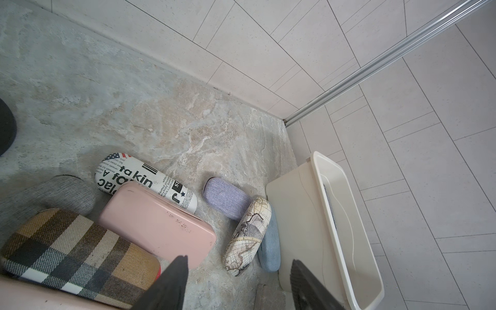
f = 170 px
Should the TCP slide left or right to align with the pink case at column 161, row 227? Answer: Left.
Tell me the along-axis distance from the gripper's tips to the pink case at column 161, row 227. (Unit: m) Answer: 0.120 m.
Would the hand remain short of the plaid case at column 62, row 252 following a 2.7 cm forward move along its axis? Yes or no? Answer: Yes.
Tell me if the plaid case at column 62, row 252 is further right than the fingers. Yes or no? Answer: No.
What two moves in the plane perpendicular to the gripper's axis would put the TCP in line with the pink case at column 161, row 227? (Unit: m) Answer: 0.114 m to the left, then 0.102 m down.
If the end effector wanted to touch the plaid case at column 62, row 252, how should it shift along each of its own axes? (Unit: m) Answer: 0.174 m to the left, then 0.061 m down, then 0.051 m forward.
